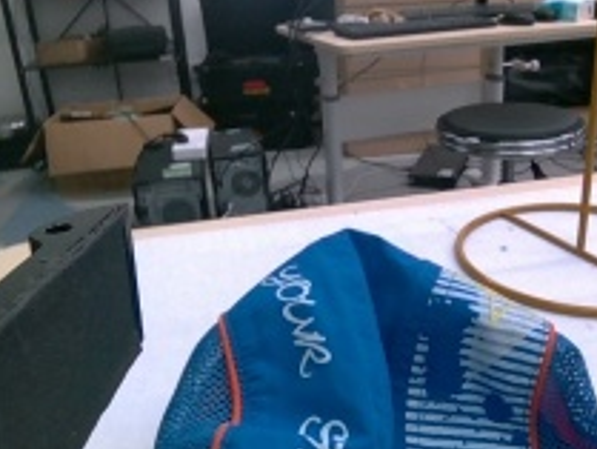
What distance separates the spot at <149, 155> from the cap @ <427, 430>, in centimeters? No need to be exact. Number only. 155
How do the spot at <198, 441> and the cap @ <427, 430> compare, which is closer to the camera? spot at <198, 441>
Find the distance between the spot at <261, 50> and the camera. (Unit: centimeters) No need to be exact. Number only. 284
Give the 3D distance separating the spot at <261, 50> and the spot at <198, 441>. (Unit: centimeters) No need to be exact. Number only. 282
